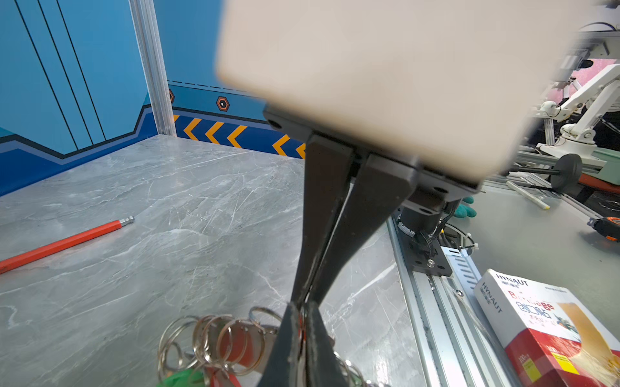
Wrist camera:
| TCP correction for the bandage box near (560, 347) | 265 millimeters right, 146 millimeters down. |
| the bandage box offset from fingertips along pointing direction | 66 millimeters. |
